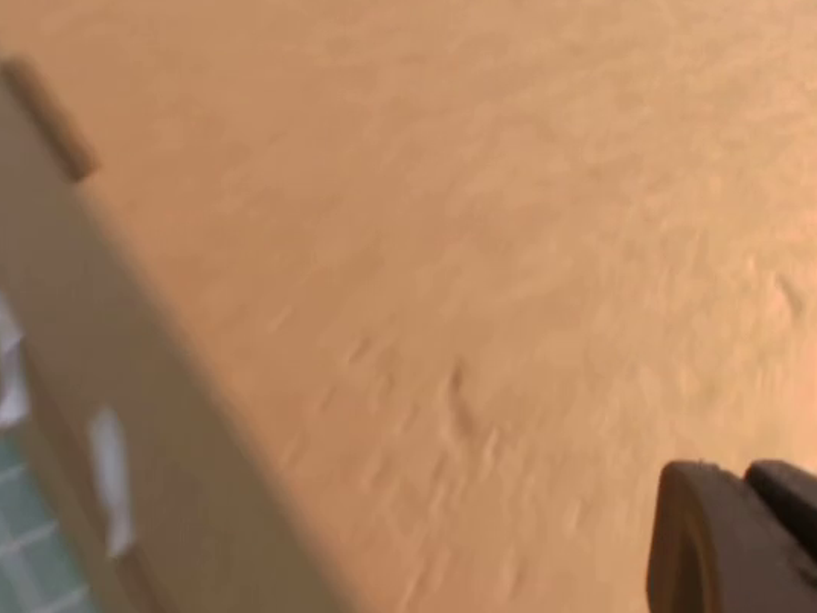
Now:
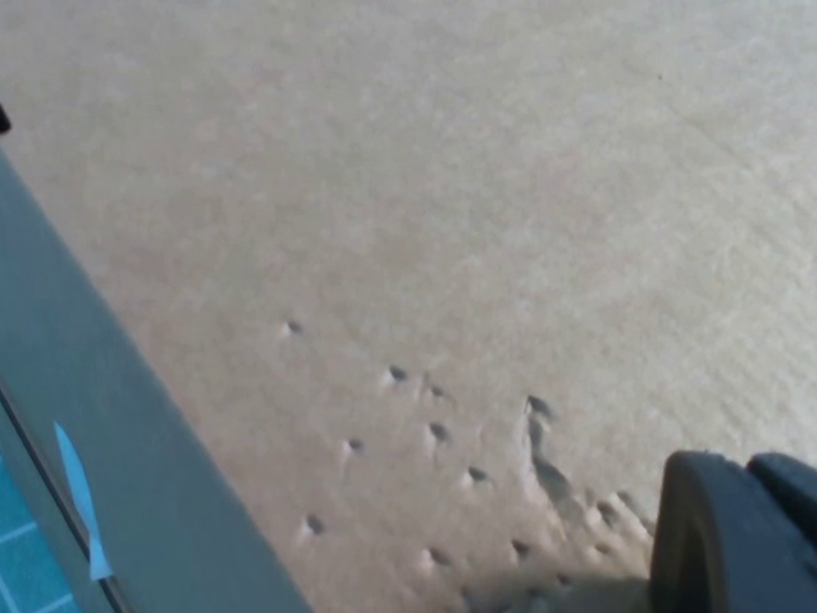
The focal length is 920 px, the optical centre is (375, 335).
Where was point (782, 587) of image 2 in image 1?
on the gripper
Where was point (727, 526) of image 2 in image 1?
on the gripper
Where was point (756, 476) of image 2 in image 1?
on the gripper
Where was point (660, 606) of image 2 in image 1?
on the gripper
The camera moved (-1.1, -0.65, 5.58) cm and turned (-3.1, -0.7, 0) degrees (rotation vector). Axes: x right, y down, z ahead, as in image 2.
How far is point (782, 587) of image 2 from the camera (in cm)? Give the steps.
Match in image 1: it moves with the camera, so can't triangulate
Depth ~ 8.5 cm
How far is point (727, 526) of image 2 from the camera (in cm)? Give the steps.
Match in image 1: it moves with the camera, so can't triangulate
Depth ~ 9.6 cm
